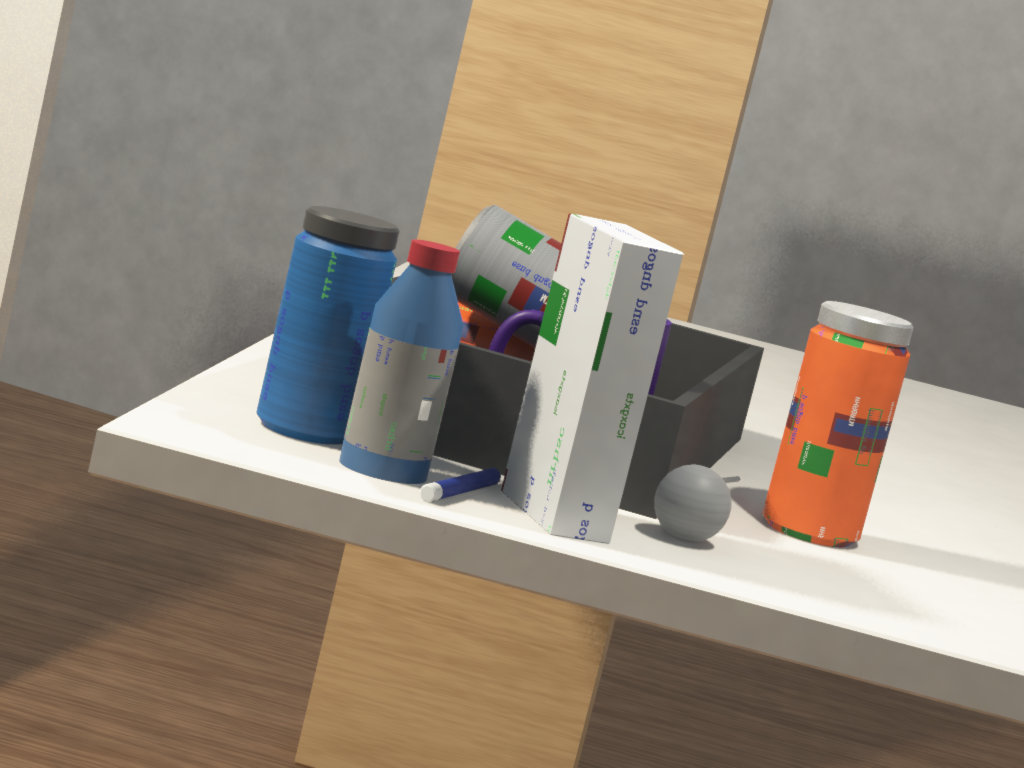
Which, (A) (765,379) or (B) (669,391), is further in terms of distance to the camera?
(A) (765,379)

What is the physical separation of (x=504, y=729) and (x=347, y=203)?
5.777ft

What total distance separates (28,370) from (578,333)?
3497 mm

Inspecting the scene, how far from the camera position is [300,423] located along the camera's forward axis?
1.53m

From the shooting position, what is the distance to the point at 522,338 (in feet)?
5.73

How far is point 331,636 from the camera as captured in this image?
304.5 cm

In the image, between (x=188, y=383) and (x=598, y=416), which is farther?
(x=188, y=383)

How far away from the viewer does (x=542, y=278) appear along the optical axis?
5.641 feet

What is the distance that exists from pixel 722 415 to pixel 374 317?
0.37 meters

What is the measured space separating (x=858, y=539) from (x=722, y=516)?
0.15 metres

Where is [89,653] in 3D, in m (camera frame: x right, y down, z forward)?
(-0.571, 0.364, 3.312)

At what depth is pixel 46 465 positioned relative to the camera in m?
4.26

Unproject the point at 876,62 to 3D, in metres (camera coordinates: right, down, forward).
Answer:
(0.639, -0.563, 4.295)

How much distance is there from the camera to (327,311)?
4.975ft

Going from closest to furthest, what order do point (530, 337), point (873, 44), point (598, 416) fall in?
point (598, 416) → point (530, 337) → point (873, 44)

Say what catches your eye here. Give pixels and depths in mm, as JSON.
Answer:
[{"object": "ball", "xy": [692, 503], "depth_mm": 1490}, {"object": "bottle", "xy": [406, 370], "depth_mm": 1469}]

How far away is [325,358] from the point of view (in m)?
1.52

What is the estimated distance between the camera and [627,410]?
1440 millimetres
